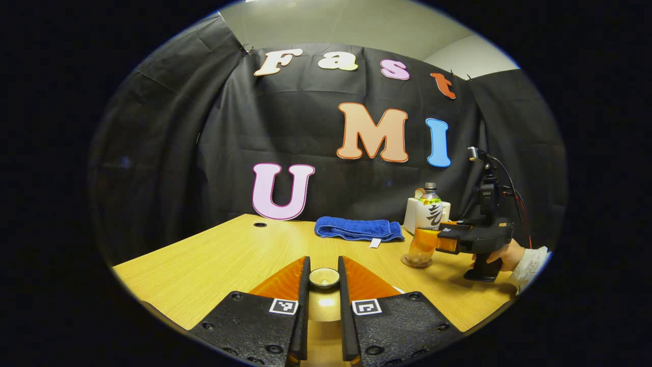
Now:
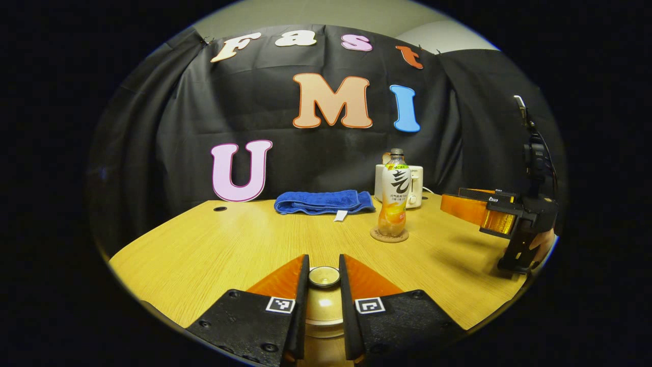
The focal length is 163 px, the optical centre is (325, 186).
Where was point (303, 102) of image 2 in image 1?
[347, 133]
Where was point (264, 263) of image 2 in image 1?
hidden
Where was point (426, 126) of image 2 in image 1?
[456, 161]
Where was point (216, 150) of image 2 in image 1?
[259, 167]
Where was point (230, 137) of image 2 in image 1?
[274, 157]
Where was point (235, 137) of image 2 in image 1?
[279, 158]
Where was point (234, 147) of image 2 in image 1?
[277, 167]
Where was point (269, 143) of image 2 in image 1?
[311, 169]
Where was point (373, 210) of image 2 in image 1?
[402, 239]
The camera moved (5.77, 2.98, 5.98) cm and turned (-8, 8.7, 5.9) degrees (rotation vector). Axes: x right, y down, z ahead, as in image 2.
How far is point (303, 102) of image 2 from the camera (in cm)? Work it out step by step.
Match in image 1: (347, 133)
Lens distortion: too large to triangulate
Depth by eye ~ 60.2 cm
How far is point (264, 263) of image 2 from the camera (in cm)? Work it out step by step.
Match in image 1: hidden, so can't triangulate
Depth by eye ~ 23.4 cm
